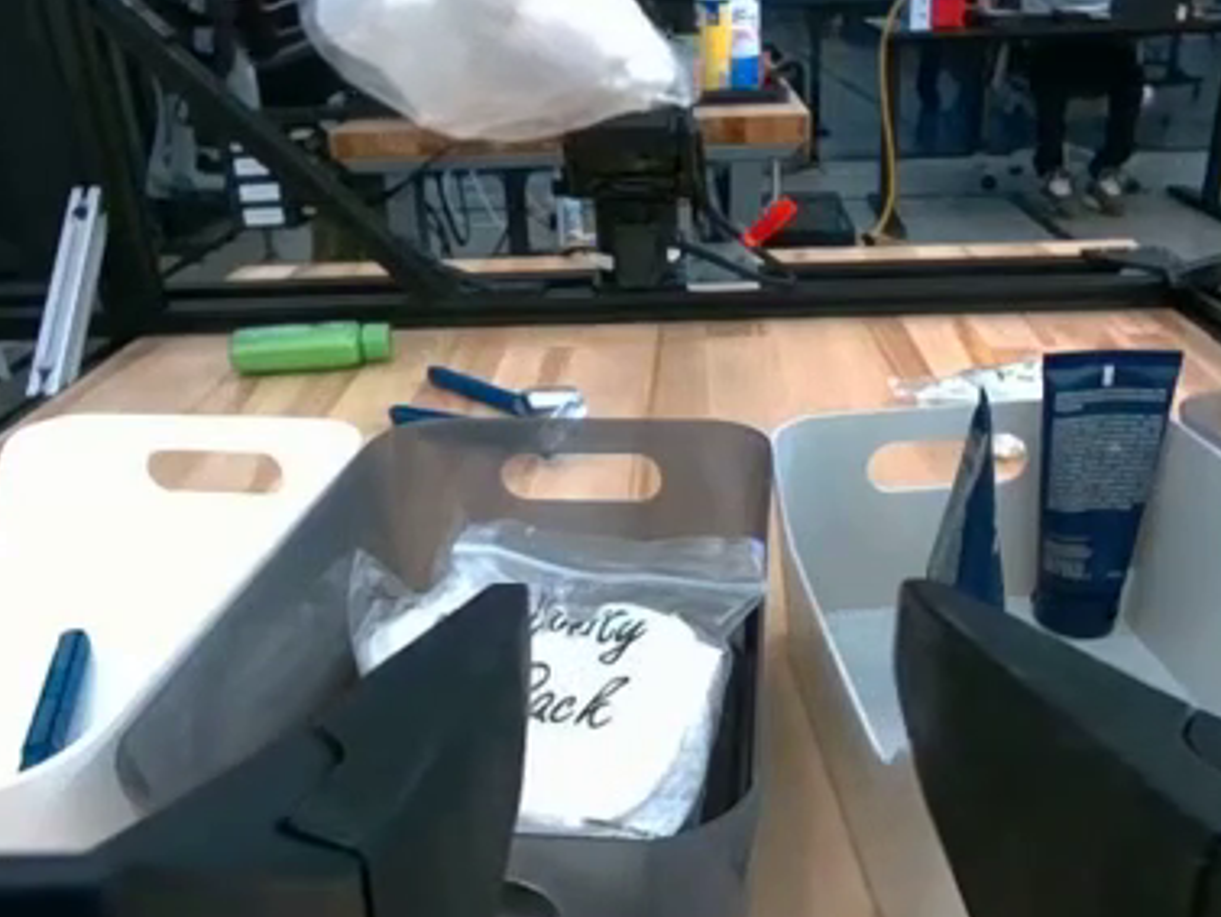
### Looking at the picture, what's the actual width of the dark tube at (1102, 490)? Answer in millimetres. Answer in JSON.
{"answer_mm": 35}

